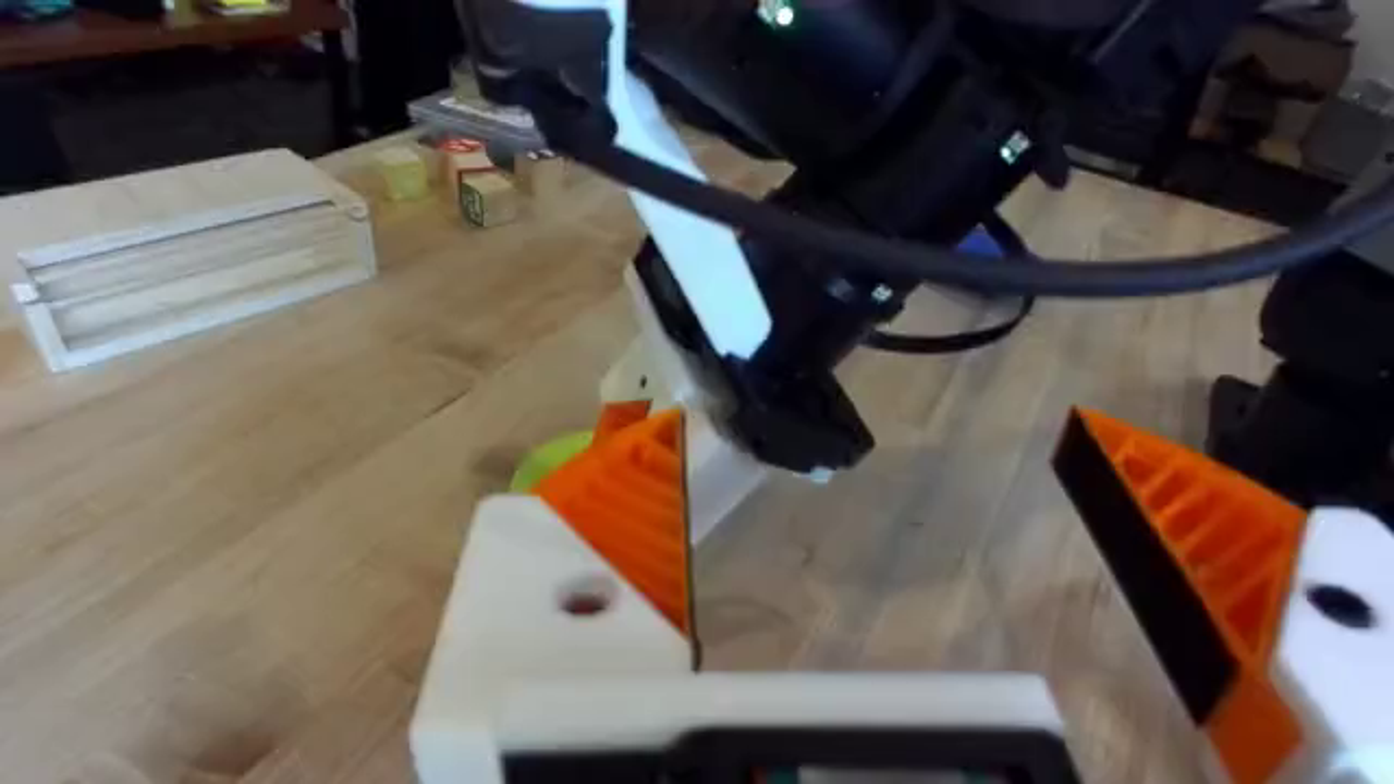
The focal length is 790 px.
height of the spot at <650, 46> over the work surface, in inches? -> It's 8.8 in up.
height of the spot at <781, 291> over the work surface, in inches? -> Its height is 6.1 in.
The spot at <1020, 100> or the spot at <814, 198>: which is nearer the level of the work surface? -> The spot at <814, 198> is lower.
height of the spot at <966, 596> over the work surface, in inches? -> It's 0.0 in up.
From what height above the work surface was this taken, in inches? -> The camera is at 11.0 in.
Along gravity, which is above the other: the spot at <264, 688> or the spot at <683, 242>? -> It's the spot at <683, 242>.
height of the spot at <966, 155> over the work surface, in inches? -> Its height is 8.1 in.
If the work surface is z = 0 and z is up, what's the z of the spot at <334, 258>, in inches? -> It's 0.6 in up.
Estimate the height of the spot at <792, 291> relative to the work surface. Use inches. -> Its height is 6.2 in.
